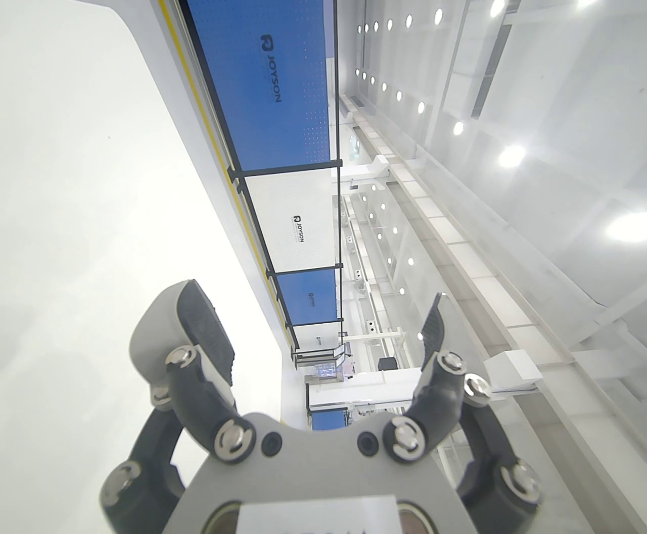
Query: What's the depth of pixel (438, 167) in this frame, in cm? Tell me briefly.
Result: About 447 centimeters from the camera.
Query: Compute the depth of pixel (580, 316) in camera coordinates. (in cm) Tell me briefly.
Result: Depth: 264 centimeters.
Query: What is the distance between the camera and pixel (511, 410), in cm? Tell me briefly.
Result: Pixel (511, 410) sits about 343 centimeters away.
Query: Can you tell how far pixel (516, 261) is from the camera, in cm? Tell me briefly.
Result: Close to 333 centimeters.
